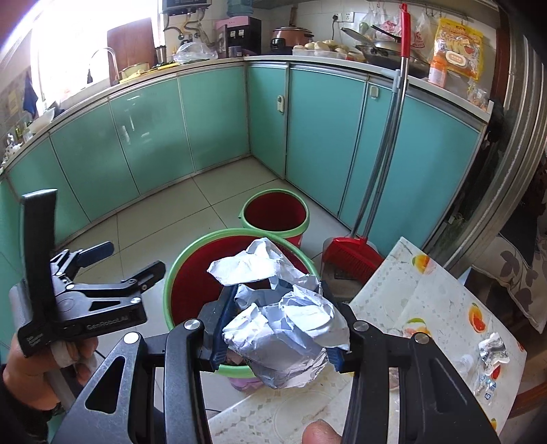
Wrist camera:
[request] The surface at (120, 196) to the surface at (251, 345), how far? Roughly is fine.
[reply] About 1385 millimetres.
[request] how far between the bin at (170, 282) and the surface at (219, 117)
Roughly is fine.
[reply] About 1180 millimetres.
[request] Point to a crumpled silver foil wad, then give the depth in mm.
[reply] (281, 328), 75 millimetres
